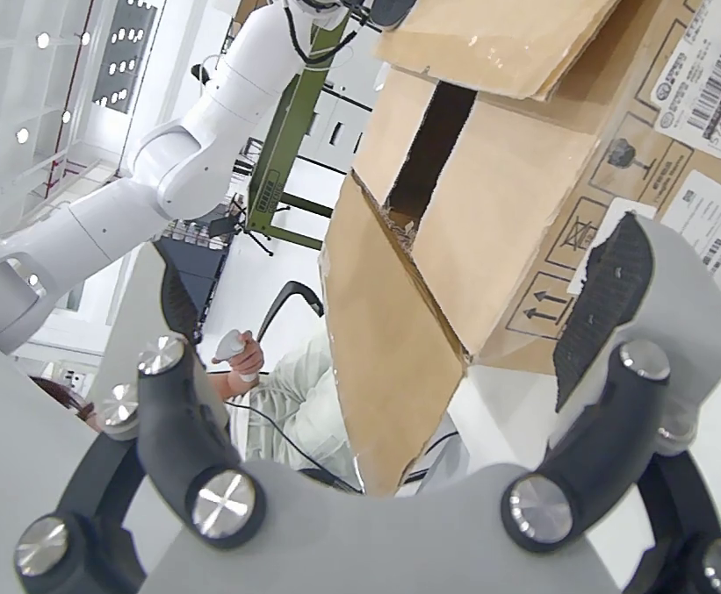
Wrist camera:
Q1. From where this photo was taken, how far away is the spot at pixel (360, 404)?
A1. 30.6 cm

Q2. From where this photo was taken, how far away is the spot at pixel (643, 3)?
A2. 13.0 cm

Q3. From where this photo was taken, how far away is the spot at pixel (144, 304)?
A3. 10.4 cm

Q4. From where this photo was taken, how far away is the spot at pixel (163, 435)?
A4. 7.2 cm

Q5. From where this photo was taken, how far away is the spot at pixel (299, 120)?
A5. 94.8 cm

Q6. From where this photo was taken, how far away is the spot at pixel (126, 101)?
A6. 603.3 cm

